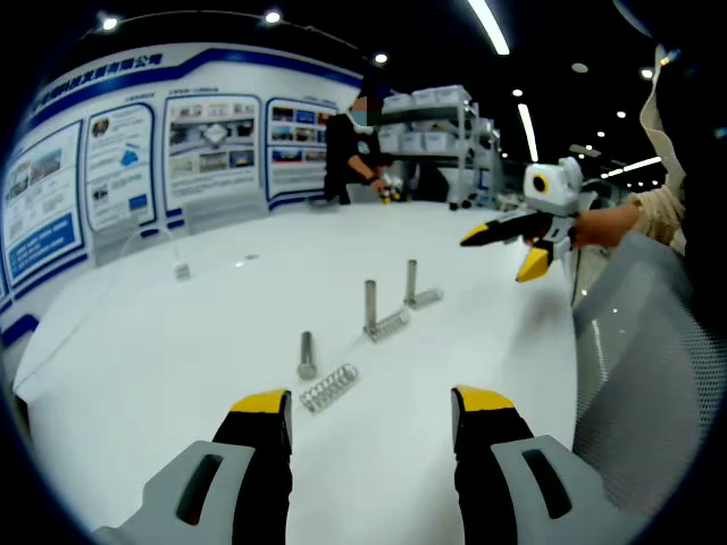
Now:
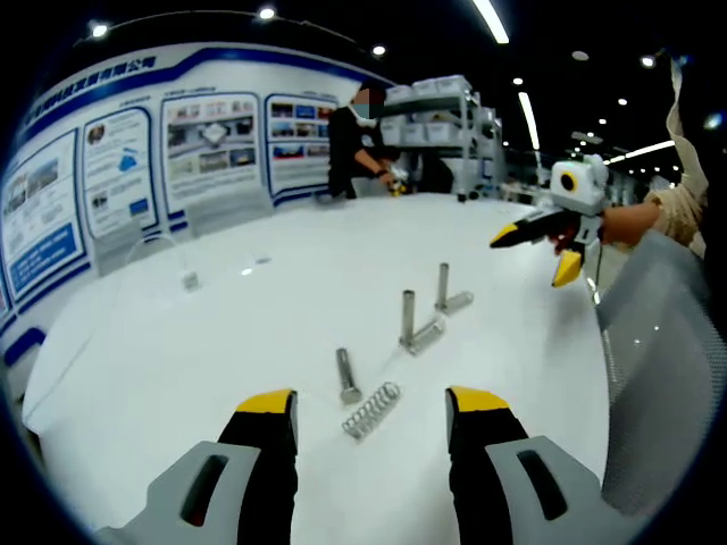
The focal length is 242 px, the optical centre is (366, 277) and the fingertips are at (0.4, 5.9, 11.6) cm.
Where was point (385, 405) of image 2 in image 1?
[342, 385]
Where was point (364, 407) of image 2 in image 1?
[321, 383]
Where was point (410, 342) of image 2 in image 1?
[372, 330]
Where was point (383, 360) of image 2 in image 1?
[346, 345]
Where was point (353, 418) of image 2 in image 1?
[310, 393]
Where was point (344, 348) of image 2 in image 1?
[309, 332]
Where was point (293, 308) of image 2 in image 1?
[274, 298]
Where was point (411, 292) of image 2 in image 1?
[373, 282]
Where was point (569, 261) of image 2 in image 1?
[535, 257]
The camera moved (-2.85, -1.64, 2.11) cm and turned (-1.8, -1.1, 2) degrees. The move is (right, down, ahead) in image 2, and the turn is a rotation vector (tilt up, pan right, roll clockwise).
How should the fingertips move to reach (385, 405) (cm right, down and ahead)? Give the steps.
Match in image 1: (342, 385)
Lens distortion: too large to triangulate
Depth ~ 16.5 cm
Right of the camera ~ 1.4 cm
Down from the camera ~ 9.7 cm
From the fingertips = (right, down, depth) - fingertips = (1.4, 9.7, 16.5) - (0.4, 5.9, 11.6) = (1.0, 3.8, 4.9) cm
Between the fingers? no
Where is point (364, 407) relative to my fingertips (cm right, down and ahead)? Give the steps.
Match in image 1: (321, 383)
Lens distortion: too large to triangulate
Depth ~ 16.0 cm
Right of the camera ~ -0.2 cm
Down from the camera ~ 9.5 cm
From the fingertips = (right, down, depth) - fingertips = (-0.2, 9.5, 16.0) - (0.4, 5.9, 11.6) = (-0.6, 3.6, 4.4) cm
Between the fingers? no
